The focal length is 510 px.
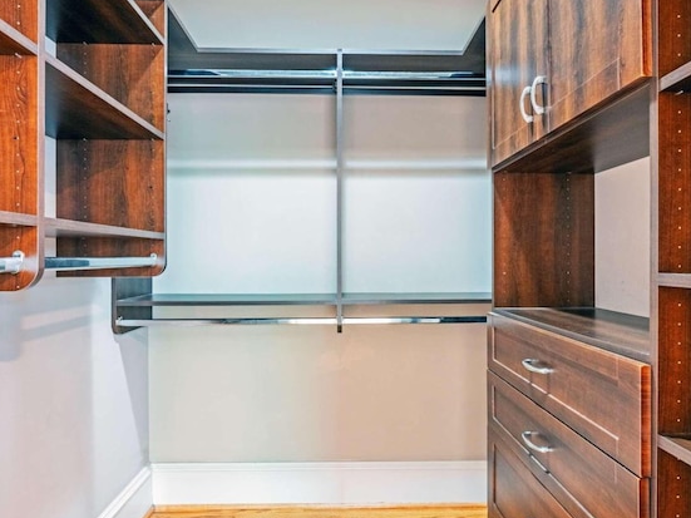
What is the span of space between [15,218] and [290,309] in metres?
1.45

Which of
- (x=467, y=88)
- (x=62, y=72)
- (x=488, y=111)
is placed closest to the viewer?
(x=62, y=72)

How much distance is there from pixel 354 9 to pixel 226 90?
705mm

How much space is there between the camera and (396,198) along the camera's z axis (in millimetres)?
2326

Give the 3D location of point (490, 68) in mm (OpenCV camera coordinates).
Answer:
(456, -597, 1572)

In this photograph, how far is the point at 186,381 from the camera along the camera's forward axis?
234 centimetres

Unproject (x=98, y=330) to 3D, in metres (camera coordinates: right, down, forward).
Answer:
(-0.91, 0.26, 1.90)

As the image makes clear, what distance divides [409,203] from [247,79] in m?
0.89

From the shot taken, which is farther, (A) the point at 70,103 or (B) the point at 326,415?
(B) the point at 326,415

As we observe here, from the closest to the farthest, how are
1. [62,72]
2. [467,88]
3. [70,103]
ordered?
1. [62,72]
2. [70,103]
3. [467,88]

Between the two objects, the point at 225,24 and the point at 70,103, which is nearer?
the point at 70,103

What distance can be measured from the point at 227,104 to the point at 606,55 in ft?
5.74

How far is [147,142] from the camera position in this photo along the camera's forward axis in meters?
1.69

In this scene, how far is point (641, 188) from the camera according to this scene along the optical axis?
1.46 meters

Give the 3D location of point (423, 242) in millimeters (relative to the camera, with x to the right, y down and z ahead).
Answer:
(361, -75, 2332)

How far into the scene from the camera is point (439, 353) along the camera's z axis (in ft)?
7.66

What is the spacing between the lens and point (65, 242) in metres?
1.66

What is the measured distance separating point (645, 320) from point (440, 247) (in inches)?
42.2

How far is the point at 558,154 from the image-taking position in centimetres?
135

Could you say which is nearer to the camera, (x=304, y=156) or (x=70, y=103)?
(x=70, y=103)

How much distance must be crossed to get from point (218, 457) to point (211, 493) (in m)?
0.16

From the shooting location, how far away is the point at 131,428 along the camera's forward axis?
217 cm

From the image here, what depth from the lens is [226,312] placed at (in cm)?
232
